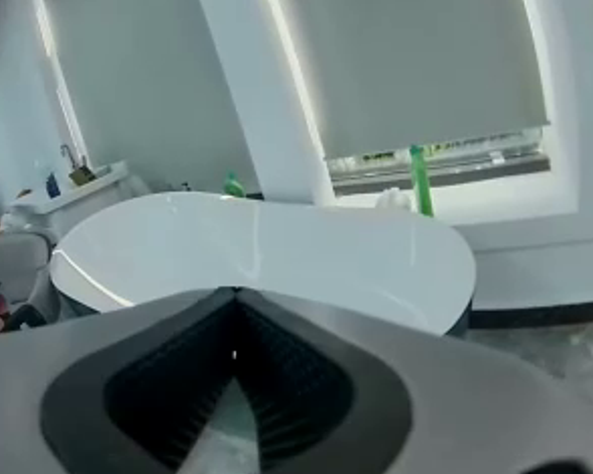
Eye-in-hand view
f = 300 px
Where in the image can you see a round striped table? can't see any round striped table
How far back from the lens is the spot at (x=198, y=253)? about 1194 mm
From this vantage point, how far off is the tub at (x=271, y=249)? about 1123 mm
